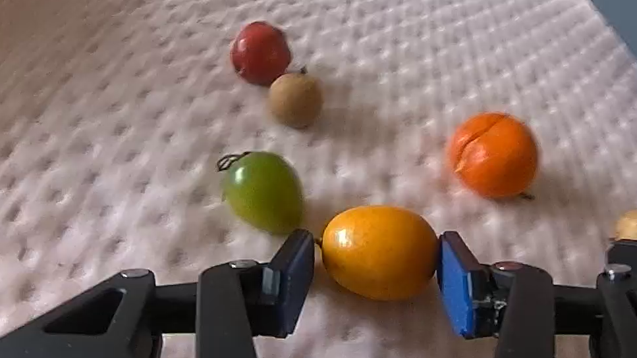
1. If the red fruit located at <262, 58> started tipping sideways toward the oval orange fruit located at <493, 150>, which side of the red fruit located at <262, 58>, right or left as the camera sees it, would need a brace?
Right
2. In this photo, which edge of the green tomato located at <262, 185> faces toward the oval orange fruit located at <493, 150>: right or left?
Right
